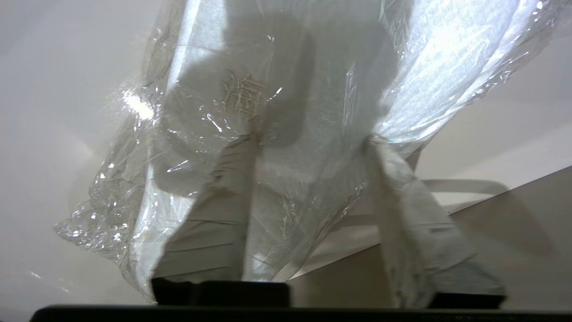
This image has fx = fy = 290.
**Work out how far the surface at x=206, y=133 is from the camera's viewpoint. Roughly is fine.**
About 136mm from the camera.

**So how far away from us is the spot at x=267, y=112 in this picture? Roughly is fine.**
The spot at x=267, y=112 sits about 130mm away.

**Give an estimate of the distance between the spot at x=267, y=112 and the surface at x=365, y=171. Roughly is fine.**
That's roughly 55mm.

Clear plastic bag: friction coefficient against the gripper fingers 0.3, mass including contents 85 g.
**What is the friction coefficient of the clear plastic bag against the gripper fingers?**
It is 0.3.

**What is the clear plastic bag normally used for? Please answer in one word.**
Packaging

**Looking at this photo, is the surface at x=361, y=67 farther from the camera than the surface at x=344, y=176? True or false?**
False

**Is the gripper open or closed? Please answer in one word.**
Open

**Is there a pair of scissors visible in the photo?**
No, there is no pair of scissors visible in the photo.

